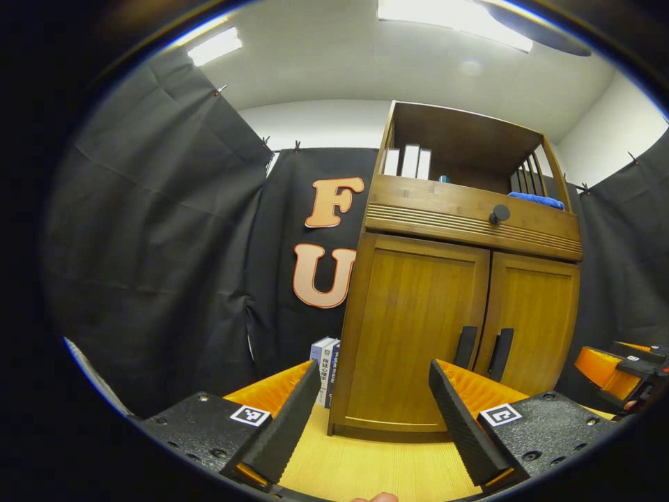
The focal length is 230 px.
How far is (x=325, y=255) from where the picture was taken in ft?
3.448

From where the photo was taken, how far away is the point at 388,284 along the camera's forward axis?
43.2 cm

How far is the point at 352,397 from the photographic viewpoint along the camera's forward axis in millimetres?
394

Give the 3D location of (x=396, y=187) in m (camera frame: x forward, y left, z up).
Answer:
(0.475, -0.136, 0.166)

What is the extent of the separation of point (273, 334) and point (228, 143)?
1164 mm

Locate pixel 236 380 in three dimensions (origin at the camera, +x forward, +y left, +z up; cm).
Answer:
(91.7, 56.2, -75.5)

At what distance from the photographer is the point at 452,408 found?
0.249ft

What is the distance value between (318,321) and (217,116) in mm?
1203

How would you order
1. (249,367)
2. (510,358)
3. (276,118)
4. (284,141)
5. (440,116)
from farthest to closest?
(276,118)
(284,141)
(249,367)
(440,116)
(510,358)

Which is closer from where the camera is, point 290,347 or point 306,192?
point 290,347

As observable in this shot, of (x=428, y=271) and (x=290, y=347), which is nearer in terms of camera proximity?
(x=428, y=271)

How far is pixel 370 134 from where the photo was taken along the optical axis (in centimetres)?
164.2

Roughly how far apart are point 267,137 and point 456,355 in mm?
1564

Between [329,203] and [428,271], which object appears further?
[329,203]

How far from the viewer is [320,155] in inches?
49.32

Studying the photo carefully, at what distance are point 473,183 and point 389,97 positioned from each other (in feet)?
5.660

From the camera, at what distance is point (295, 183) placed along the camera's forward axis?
1.235 meters

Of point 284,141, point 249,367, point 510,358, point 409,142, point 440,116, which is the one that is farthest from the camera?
point 284,141

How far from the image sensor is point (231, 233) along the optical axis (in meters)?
1.064

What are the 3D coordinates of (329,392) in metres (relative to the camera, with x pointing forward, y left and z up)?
(0.592, 0.043, -0.520)

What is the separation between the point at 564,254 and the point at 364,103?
222.8 centimetres

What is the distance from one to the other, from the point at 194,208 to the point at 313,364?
94.8 cm

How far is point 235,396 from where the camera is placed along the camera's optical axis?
0.087 metres
